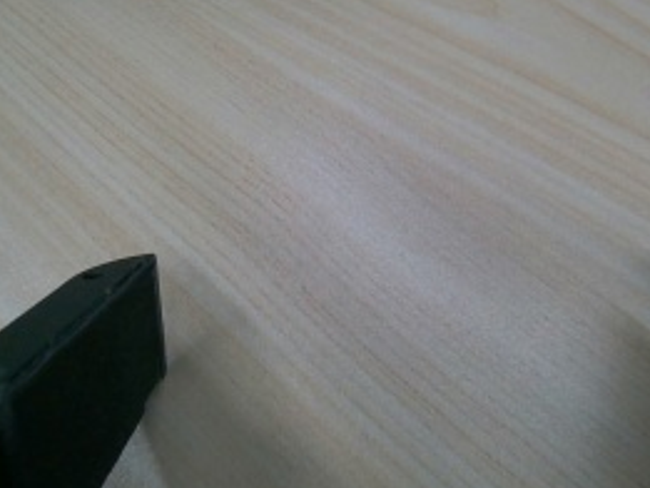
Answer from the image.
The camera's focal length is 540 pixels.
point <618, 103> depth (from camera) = 121 millimeters
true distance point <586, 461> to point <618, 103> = 81 millimeters
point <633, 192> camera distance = 110 millimeters
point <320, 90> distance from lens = 128 millimeters
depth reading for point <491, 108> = 123 millimeters
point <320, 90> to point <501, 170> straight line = 46 millimeters
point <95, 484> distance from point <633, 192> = 110 millimeters
